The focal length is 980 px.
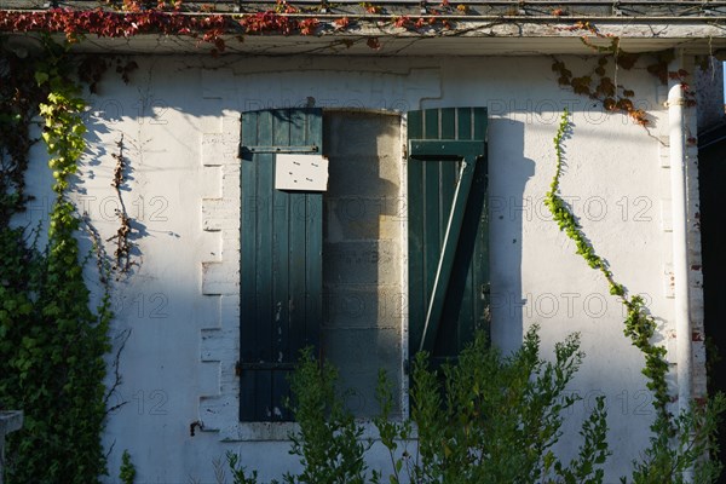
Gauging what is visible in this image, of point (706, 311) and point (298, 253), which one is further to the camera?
point (706, 311)

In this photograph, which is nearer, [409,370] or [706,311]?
[409,370]

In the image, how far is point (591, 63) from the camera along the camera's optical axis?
672 cm

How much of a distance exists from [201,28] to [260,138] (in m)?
0.82

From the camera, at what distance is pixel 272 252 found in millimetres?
6492

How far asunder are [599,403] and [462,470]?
0.86 meters

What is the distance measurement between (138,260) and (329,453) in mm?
2763

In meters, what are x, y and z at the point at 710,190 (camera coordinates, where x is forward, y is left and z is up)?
(7.87, -2.79, 0.41)

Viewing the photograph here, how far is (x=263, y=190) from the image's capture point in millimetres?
6520

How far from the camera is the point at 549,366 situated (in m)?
4.64

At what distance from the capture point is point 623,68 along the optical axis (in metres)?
6.74

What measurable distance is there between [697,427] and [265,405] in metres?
2.92

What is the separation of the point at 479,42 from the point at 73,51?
2.70 m

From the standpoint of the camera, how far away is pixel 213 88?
21.7 ft

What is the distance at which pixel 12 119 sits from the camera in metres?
6.50

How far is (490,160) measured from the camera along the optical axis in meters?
6.62

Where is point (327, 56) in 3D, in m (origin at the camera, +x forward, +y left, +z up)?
(6.62, 0.24, 1.25)

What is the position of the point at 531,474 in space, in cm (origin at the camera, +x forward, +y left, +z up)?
(466, -80, -111)

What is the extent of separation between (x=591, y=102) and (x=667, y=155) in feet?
2.08

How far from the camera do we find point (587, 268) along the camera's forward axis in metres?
6.63
